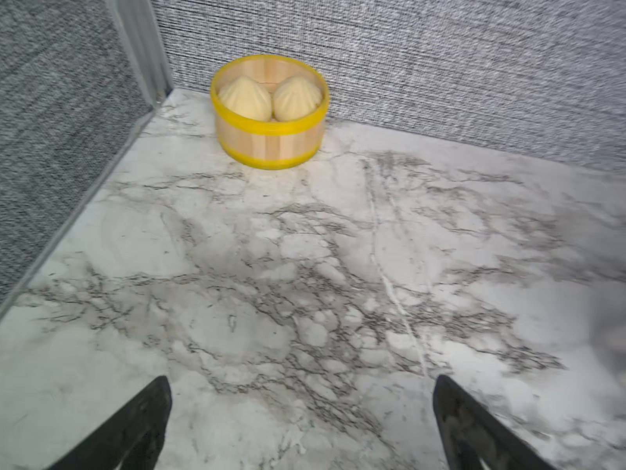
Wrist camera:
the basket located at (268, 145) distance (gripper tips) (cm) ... 28.5
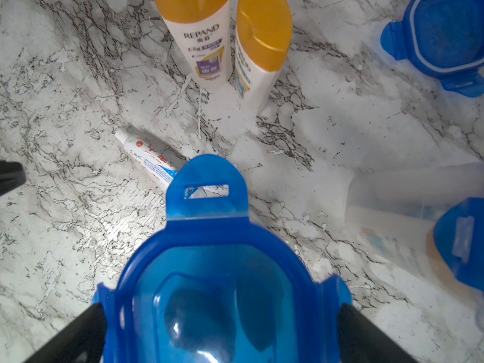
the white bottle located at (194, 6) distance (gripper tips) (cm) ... 14.4
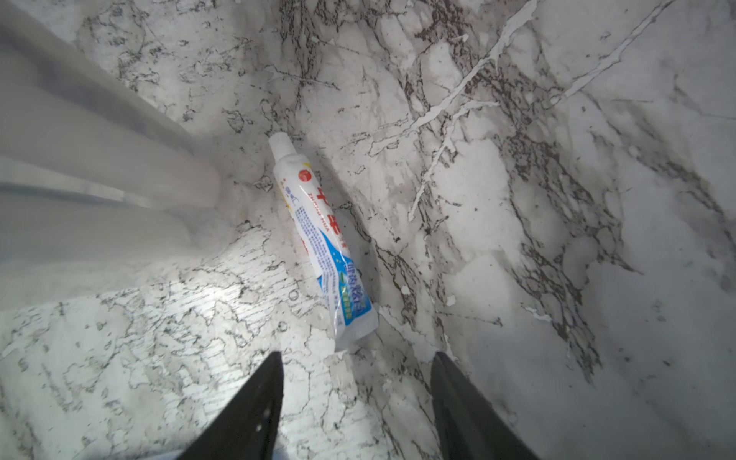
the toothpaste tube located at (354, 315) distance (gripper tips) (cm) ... 2.5
